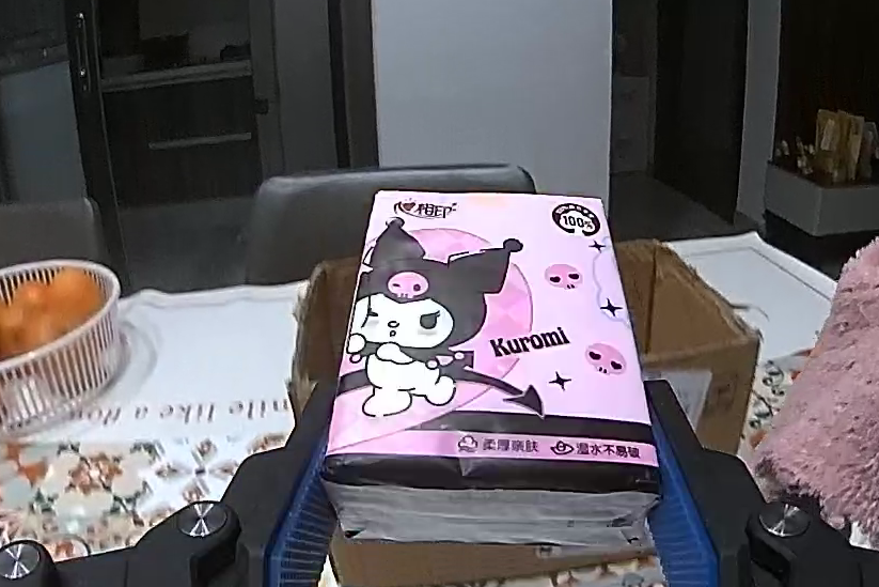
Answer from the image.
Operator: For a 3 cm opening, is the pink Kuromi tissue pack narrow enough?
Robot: No
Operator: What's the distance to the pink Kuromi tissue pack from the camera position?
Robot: ~10.7 cm
